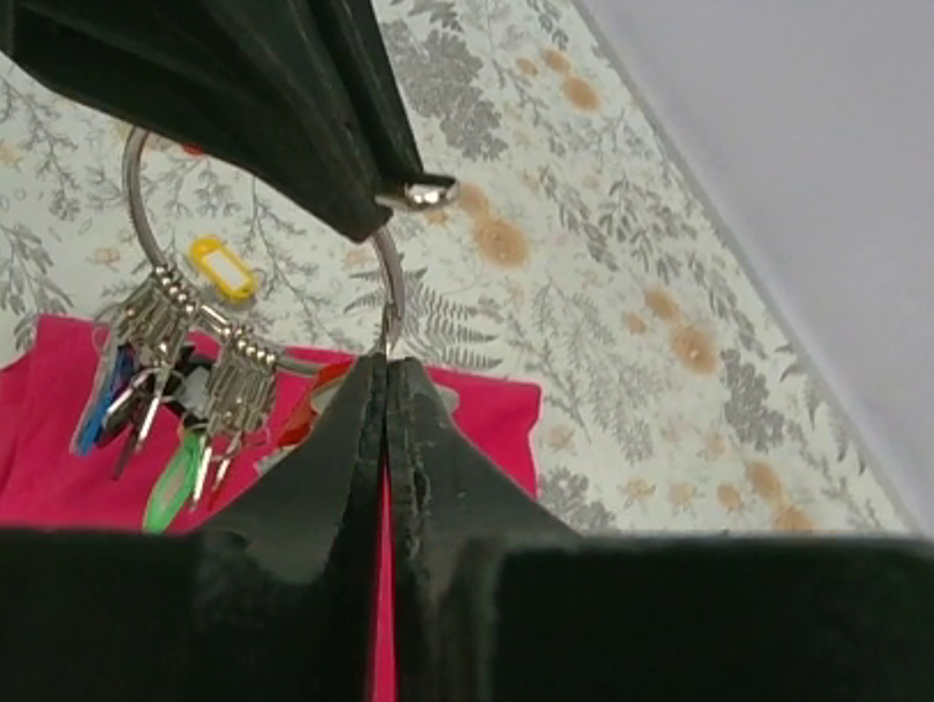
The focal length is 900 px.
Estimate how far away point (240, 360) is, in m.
0.26
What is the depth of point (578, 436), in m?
0.59
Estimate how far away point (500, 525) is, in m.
0.08
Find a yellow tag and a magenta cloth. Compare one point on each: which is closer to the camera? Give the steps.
Yellow tag: at (210, 254), depth ≈ 55.4 cm
Magenta cloth: at (42, 484), depth ≈ 42.0 cm
Compare the depths: 42.0 < 55.4
Closer: magenta cloth
